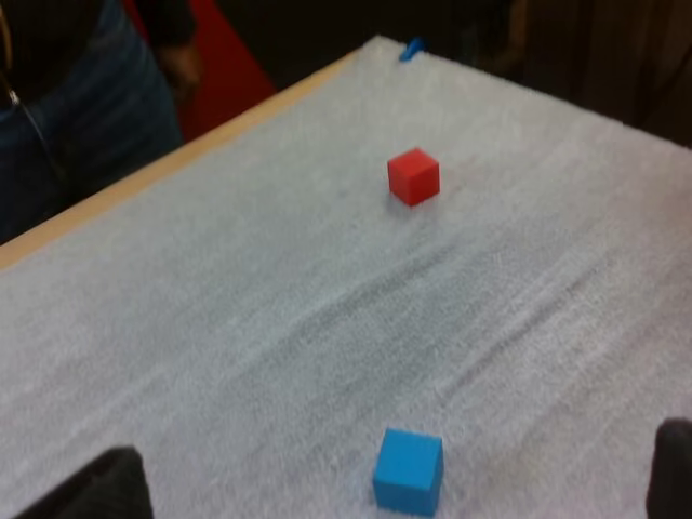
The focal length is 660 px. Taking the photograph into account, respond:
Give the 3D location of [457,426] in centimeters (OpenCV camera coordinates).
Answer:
(7.0, 11.1, 47.2)

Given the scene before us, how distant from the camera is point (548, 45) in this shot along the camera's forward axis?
1553 millimetres

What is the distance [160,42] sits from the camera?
0.902m

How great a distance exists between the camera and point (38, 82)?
0.718 m

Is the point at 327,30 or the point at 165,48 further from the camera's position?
the point at 327,30

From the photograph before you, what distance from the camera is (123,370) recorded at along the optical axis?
548 millimetres

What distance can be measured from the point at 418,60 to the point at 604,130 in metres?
0.255

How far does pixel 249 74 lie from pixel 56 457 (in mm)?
792

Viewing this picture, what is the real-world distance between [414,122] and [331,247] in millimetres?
201

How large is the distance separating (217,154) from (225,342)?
0.884 ft

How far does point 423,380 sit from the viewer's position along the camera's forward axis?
1.646ft

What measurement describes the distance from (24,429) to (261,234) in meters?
0.261

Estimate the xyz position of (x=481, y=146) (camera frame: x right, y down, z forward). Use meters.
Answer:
(0.126, -0.129, 0.683)

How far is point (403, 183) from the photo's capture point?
0.632 metres

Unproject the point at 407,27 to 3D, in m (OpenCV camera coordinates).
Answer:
(0.092, -0.478, 1.299)

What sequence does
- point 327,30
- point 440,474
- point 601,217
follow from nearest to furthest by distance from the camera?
point 440,474
point 601,217
point 327,30

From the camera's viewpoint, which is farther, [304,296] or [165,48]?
[165,48]

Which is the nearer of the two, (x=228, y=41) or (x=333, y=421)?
(x=333, y=421)

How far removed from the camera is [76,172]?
0.792 m

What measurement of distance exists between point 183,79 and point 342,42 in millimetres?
448

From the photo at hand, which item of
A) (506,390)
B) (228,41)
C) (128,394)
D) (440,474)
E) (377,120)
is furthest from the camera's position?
(228,41)

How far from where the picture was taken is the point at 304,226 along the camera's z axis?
0.639 metres

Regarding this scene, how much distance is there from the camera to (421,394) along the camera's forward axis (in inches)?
19.44
